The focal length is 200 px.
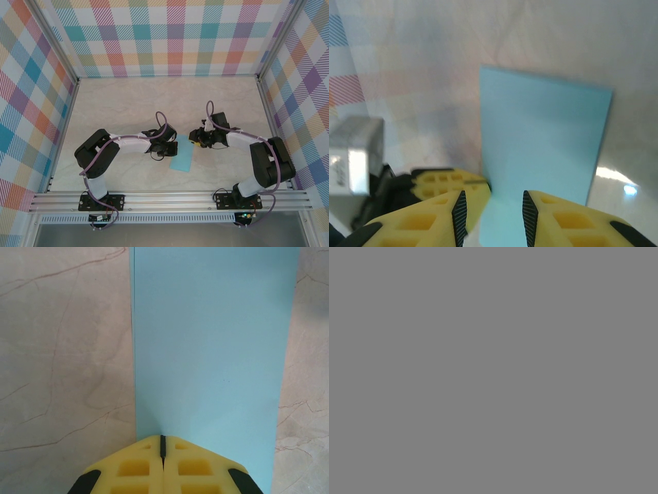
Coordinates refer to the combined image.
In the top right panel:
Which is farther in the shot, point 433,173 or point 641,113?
point 433,173

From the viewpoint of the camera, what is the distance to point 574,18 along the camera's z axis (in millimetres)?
91

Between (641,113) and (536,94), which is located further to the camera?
(536,94)

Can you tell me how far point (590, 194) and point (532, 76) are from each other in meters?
0.073

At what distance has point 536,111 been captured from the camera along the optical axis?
0.123 m

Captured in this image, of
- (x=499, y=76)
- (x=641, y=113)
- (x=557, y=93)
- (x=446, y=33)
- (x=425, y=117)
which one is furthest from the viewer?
(x=425, y=117)

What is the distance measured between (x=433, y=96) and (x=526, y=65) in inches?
5.40

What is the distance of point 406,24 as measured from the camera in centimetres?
23.4

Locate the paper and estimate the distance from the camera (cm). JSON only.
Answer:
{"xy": [544, 133], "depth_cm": 12.2}

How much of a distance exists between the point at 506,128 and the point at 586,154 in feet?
0.195

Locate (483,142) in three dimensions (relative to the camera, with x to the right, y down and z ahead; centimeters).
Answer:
(-0.6, 1.6, 17.5)

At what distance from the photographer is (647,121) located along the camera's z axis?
8.1 cm

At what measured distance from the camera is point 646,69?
0.251 ft

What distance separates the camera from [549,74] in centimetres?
10.9

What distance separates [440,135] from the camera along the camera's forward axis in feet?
0.795

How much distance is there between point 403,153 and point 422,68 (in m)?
0.244

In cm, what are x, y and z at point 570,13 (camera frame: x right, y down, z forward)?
(3.6, -5.1, 9.2)

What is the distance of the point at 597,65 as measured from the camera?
0.293 feet
